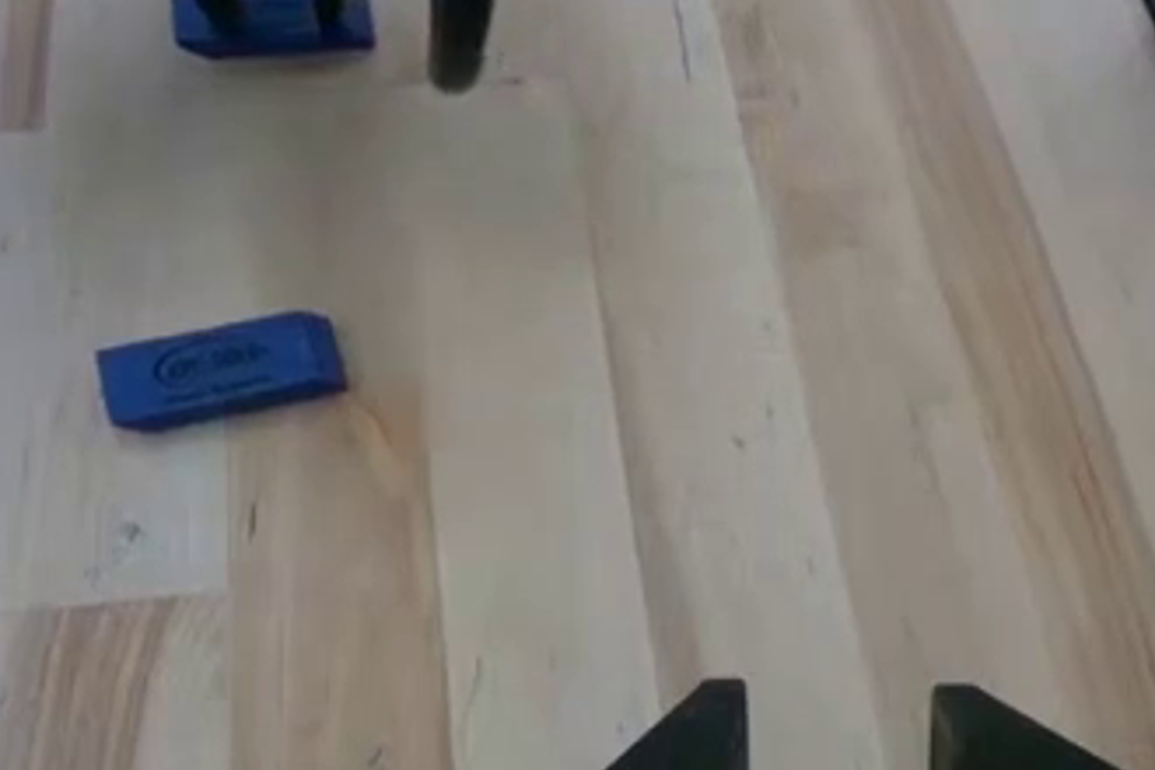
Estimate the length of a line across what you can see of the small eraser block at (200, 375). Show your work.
True size ~ 4.9 cm
Opposite edges: (103, 395), (336, 349)
Size in the image = sqrt((336 - 103)**2 + (395 - 349)**2) = 237 px
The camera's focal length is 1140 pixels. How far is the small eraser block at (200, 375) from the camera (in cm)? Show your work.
Distance from the camera = focal length * true size / size in the image = 1140 * 4.9 / 237 = 23.6 cm
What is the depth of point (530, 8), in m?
0.315
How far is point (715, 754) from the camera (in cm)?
8.8
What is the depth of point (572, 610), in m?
0.245
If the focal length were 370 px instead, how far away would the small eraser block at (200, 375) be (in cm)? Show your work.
Distance from the camera = focal length * true size / size in the image = 370 * 4.9 / 237 = 7.6 cm
